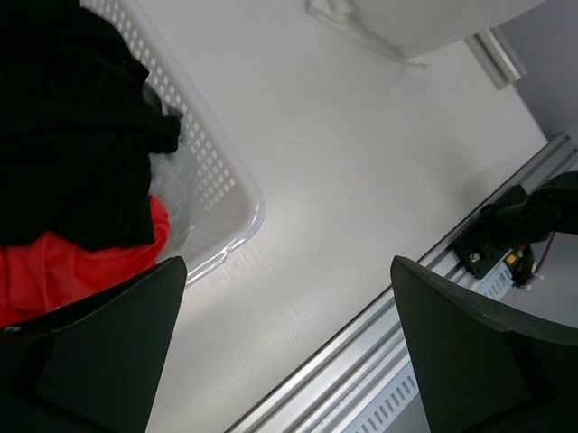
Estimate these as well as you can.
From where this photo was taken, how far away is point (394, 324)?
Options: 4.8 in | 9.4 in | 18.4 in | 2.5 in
18.4 in
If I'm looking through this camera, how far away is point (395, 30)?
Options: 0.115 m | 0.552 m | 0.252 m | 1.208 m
0.552 m
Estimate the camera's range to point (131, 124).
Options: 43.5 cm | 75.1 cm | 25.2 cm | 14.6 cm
25.2 cm
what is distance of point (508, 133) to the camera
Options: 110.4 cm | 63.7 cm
63.7 cm
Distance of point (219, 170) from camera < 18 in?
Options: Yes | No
Yes
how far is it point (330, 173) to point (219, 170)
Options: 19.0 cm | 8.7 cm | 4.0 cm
19.0 cm
